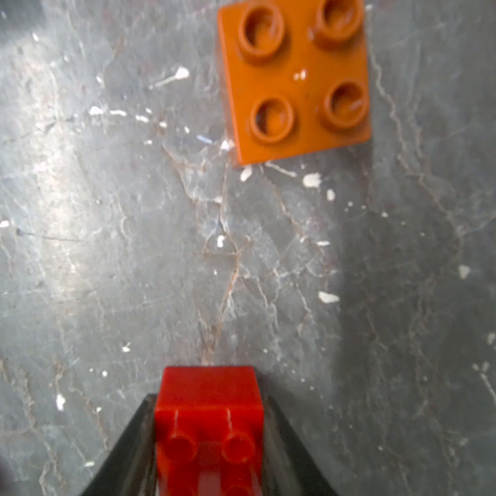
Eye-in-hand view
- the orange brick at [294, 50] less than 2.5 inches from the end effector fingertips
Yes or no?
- No
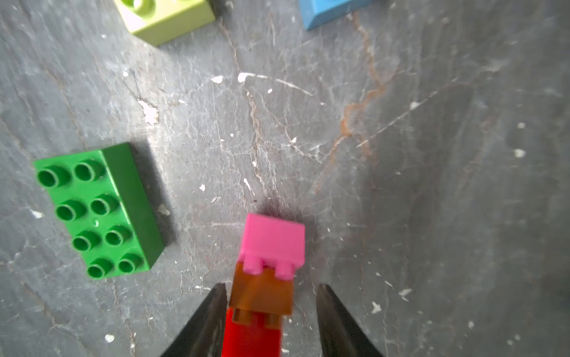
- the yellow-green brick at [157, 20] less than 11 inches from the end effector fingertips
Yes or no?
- Yes
